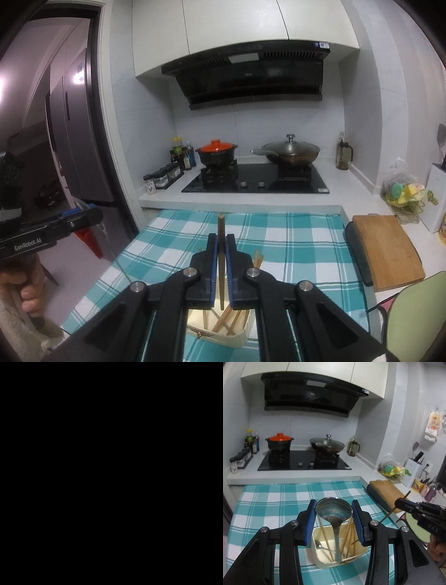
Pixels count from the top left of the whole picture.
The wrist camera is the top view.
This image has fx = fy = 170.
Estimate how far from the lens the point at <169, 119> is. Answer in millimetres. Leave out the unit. 1165
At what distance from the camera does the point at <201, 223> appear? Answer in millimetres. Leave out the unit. 724
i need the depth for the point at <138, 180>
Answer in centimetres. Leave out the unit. 90.4
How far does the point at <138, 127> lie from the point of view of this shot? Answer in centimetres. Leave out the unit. 87.2
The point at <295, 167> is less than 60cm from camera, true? no
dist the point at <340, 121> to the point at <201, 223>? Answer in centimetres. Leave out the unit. 109.5
